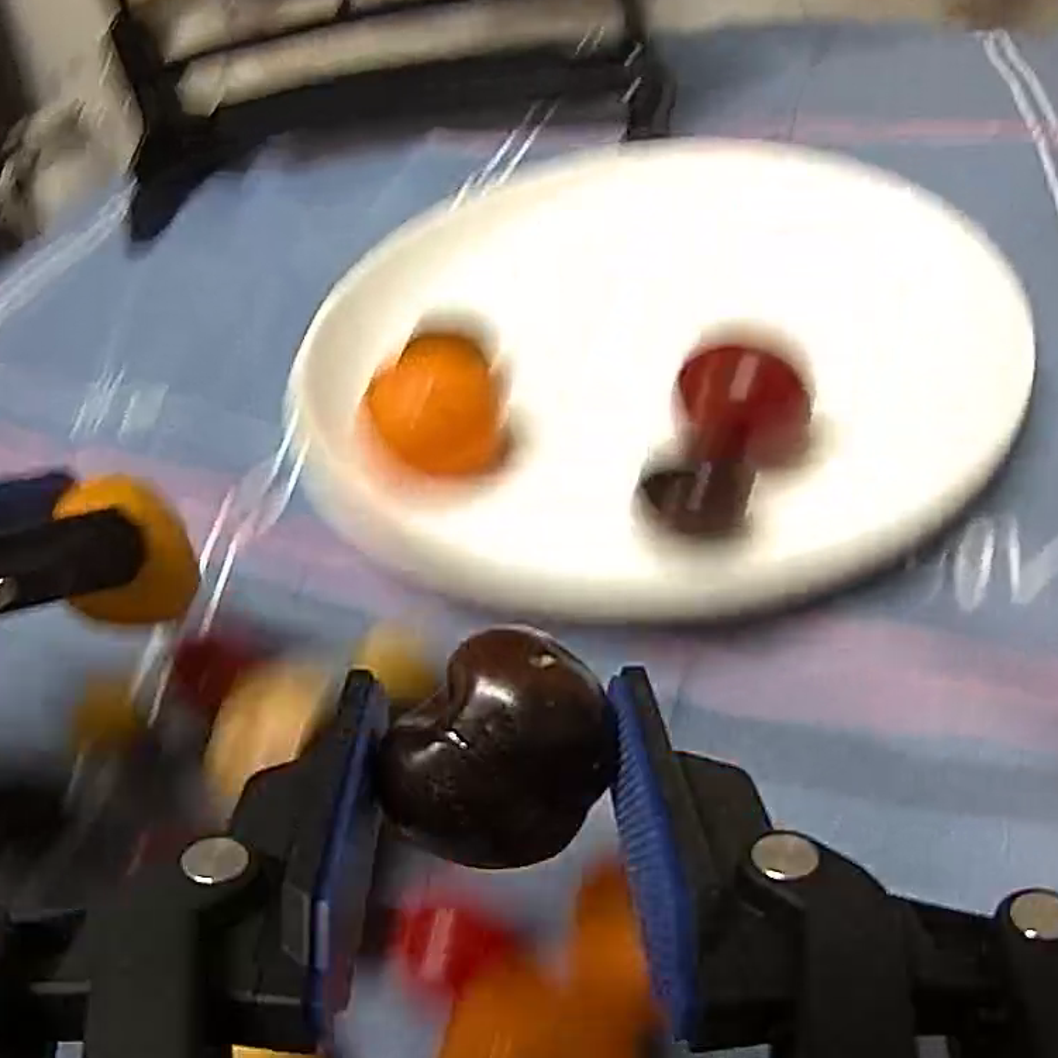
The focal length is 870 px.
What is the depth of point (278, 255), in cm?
45.1
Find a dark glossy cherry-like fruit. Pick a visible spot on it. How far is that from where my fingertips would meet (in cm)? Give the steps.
Where the fingertips would meet: pixel (510, 716), depth: about 12.9 cm
Dark glossy cherry-like fruit: pixel (495, 769), depth: about 10.3 cm
Ahead = object depth - fingertip depth = 10.3 - 12.9 = -2.6 cm
Right of the fingertips: about -0.2 cm
Down from the fingertips: about 0.0 cm
Total distance = sqrt(ahead^2 + right^2 + down^2) = sqrt((-2.6)^2 + (-0.2)^2 + 0.0^2) = 2.6 cm
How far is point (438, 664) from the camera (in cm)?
23.5
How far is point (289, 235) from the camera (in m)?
0.468
